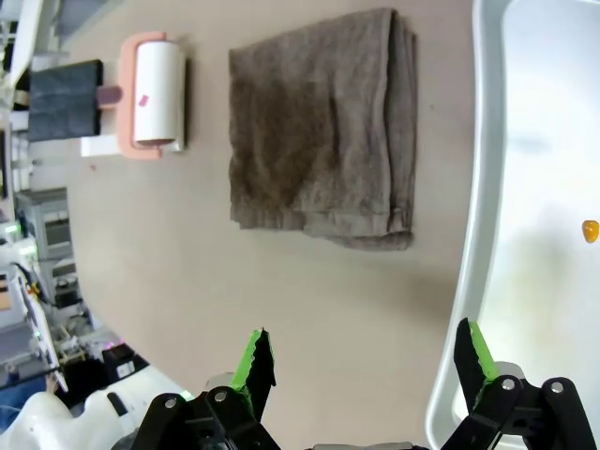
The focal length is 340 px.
The distance from the camera to pixel <275, 428> is 35 centimeters.
The distance from the camera to pixel <300, 146> is 25 centimeters.
The distance from the camera to pixel <275, 139> is 26 centimeters.
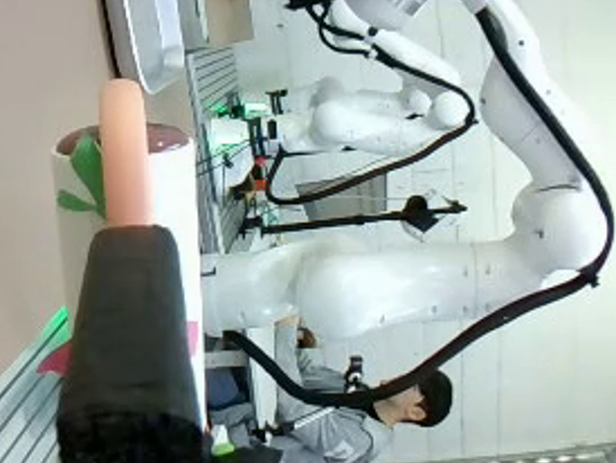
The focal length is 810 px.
The distance from the camera to pixel <590, 198> is 100 centimeters.
The distance from the camera to pixel <154, 113> is 101 centimeters.
The distance from the camera to pixel <390, 302> is 110 centimeters.
